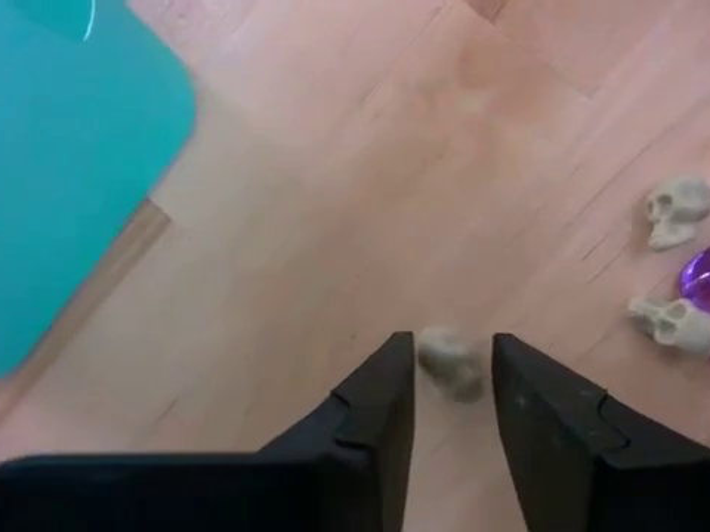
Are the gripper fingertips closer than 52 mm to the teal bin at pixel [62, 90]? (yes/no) no
